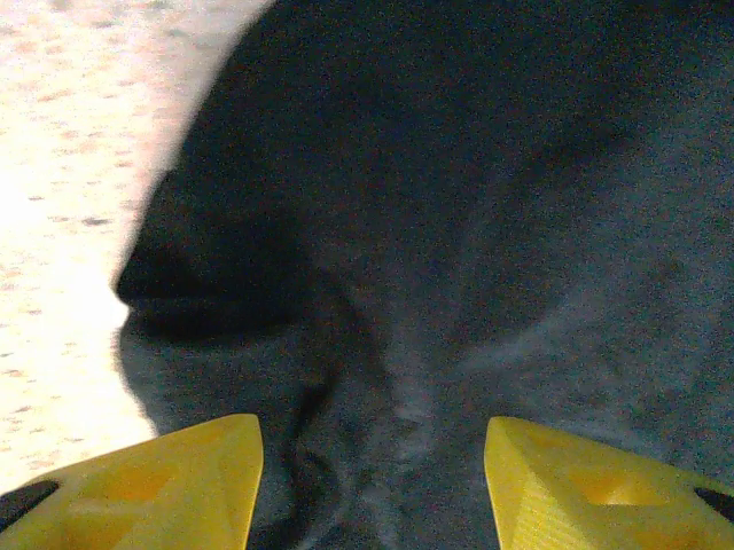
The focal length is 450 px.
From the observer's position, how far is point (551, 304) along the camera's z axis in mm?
202

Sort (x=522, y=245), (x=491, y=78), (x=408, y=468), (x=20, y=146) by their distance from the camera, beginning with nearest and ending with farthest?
(x=20, y=146), (x=491, y=78), (x=522, y=245), (x=408, y=468)

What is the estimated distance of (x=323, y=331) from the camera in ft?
0.546

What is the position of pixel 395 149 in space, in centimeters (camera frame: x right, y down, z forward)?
(1.0, -4.3, 15.5)

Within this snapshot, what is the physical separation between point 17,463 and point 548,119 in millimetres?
231

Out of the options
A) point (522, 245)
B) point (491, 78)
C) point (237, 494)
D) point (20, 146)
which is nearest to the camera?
point (237, 494)

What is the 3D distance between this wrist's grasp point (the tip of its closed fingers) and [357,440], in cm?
10.5

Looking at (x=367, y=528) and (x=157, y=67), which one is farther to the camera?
(x=367, y=528)

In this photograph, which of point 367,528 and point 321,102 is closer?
point 321,102

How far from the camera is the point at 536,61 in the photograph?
15.6cm

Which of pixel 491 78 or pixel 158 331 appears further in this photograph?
pixel 491 78

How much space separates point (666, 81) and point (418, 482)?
0.672 ft

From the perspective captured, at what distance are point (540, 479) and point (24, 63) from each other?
154 millimetres

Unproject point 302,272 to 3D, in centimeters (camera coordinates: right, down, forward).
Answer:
(-2.3, -0.1, 15.9)

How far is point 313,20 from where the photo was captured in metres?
0.131

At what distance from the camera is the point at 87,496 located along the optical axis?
0.060 metres

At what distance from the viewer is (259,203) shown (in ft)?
0.478

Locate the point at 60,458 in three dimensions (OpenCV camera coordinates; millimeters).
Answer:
(-113, 68, 163)

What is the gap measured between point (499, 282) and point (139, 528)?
16.0cm

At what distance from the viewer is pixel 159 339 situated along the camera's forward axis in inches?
4.94

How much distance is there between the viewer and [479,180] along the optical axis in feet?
0.548

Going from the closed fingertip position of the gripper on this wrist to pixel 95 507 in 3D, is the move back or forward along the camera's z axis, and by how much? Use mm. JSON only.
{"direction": "back", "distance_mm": 35}

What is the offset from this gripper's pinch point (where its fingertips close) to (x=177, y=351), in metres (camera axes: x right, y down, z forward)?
(-0.053, -0.013, 0.027)

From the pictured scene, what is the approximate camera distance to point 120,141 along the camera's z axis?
0.130m

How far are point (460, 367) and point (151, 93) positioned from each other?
0.513 ft

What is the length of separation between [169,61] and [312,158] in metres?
0.049

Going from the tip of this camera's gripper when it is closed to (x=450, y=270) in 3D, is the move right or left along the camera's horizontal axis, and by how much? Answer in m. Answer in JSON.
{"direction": "right", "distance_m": 0.032}
